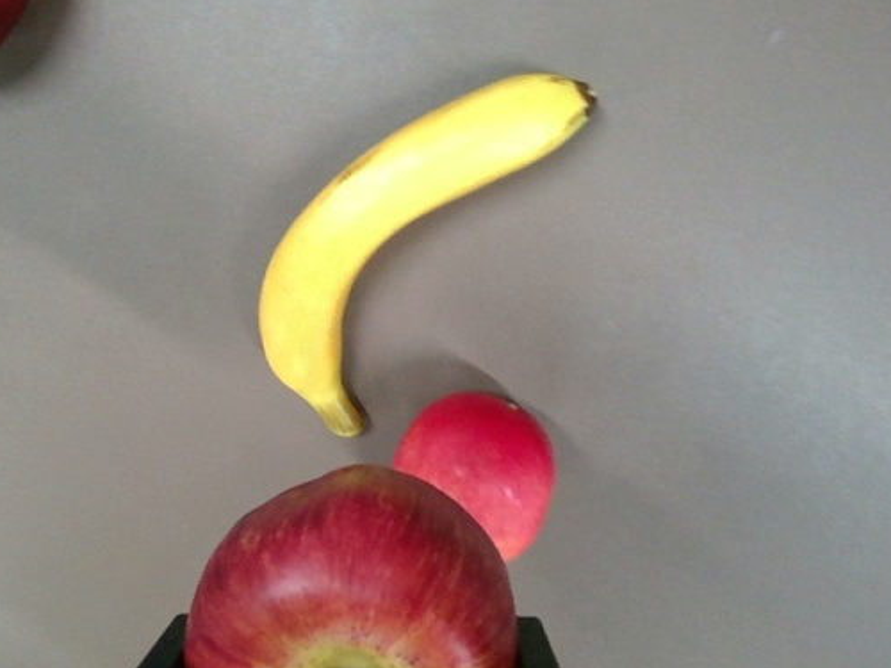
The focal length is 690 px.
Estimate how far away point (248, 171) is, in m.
0.326
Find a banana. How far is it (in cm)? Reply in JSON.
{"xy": [503, 127], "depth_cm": 27.2}
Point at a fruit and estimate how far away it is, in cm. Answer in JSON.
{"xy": [351, 635], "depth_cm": 12.5}
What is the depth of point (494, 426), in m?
0.297
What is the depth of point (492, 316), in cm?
33.6
